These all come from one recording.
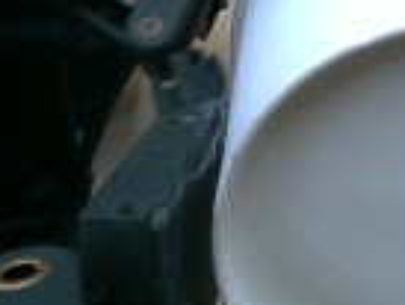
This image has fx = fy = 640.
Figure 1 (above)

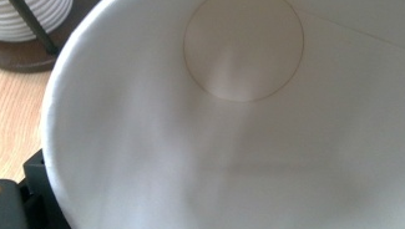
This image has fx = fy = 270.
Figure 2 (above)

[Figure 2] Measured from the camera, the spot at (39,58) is 19 cm away.
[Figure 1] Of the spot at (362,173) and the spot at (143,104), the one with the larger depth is the spot at (143,104).
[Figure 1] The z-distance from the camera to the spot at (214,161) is 9 cm.
